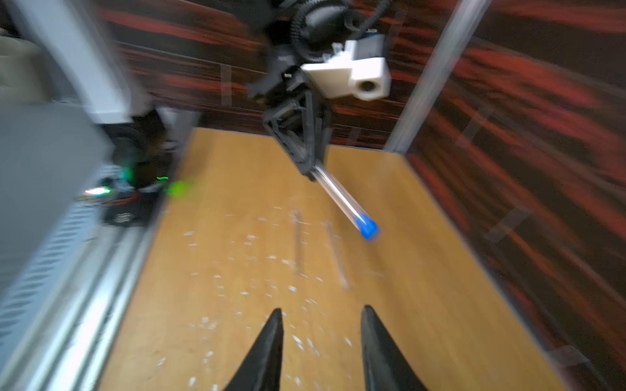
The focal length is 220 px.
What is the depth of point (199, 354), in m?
0.29
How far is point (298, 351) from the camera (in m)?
0.32
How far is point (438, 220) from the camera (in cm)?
63.5
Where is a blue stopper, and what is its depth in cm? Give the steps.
Pixel: (368, 227)
Edges: (359, 215), (374, 237)
Span in pixels = √((374 - 359)² + (237 - 215)²) = 27 px
True span ≈ 2.2 cm
Distance = focal length · true span / span in pixels = 220 · 2.2 / 27 = 17.9 cm
